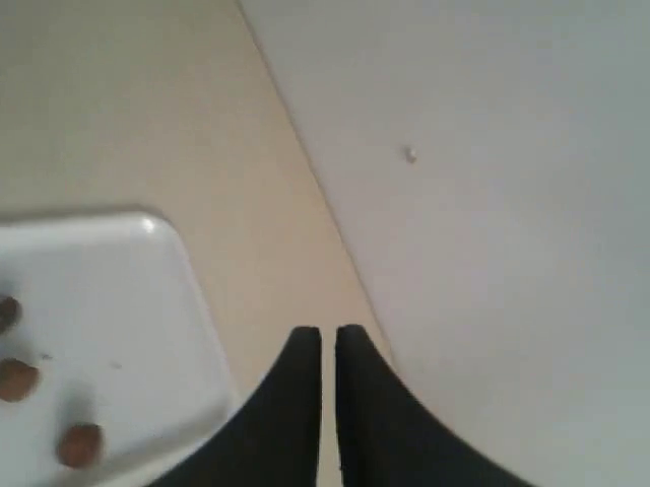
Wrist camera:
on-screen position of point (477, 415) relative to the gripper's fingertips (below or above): below
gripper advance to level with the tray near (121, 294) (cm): 23.3
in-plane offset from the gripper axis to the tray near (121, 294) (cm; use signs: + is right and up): (-14.9, -10.7)
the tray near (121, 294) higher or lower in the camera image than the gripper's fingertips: higher
